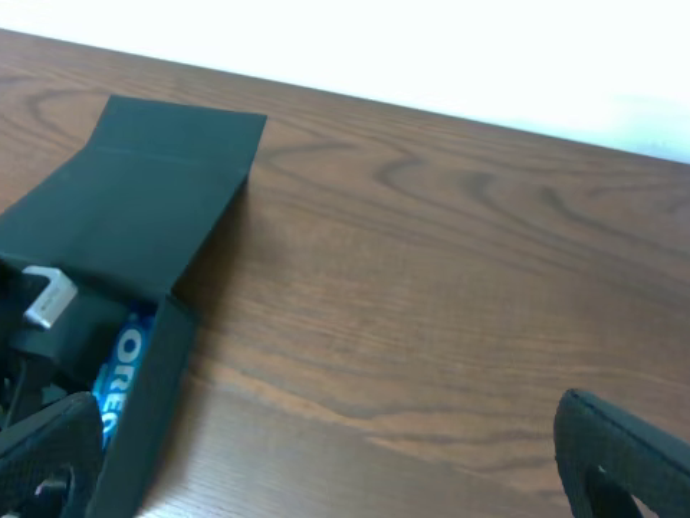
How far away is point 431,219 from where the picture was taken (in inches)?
18.78

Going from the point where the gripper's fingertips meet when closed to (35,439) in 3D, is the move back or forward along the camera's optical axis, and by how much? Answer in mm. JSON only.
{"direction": "back", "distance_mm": 23}

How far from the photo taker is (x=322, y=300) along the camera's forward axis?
1.475 ft

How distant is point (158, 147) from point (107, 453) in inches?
12.96

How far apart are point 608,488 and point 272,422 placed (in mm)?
358

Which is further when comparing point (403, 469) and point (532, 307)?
point (532, 307)

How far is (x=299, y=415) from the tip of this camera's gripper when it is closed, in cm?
33.4

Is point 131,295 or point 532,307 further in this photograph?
point 532,307

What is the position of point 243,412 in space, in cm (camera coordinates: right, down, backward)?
(-9.1, 13.7, -41.3)

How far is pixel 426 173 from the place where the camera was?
1.630 ft

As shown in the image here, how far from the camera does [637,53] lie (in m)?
0.415

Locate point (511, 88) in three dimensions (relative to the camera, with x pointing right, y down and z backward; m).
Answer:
(0.169, -0.174, -0.481)

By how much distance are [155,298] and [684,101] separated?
511 mm

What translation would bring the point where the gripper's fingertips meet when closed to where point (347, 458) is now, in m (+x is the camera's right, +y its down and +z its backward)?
(0.006, 0.135, -0.301)

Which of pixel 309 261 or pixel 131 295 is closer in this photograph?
pixel 131 295

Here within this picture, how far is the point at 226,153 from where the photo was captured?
1.685 ft

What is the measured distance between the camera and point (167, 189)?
19.21 inches

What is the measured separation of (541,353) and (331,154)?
28.7 cm

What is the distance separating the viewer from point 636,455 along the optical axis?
0.074 metres

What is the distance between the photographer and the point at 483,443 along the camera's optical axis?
15.65 inches

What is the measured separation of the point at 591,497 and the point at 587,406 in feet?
0.053

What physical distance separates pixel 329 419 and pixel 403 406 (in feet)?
0.213

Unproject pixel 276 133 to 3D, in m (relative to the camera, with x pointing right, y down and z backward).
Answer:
(-0.078, -0.142, -0.523)

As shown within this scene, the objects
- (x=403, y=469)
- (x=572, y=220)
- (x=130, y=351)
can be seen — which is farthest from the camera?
(x=572, y=220)

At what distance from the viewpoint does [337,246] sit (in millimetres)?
469

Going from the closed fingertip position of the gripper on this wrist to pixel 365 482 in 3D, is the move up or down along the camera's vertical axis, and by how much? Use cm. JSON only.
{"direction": "down", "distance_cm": 15.2}

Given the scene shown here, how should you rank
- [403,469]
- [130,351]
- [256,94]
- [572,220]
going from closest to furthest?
[403,469] → [130,351] → [572,220] → [256,94]
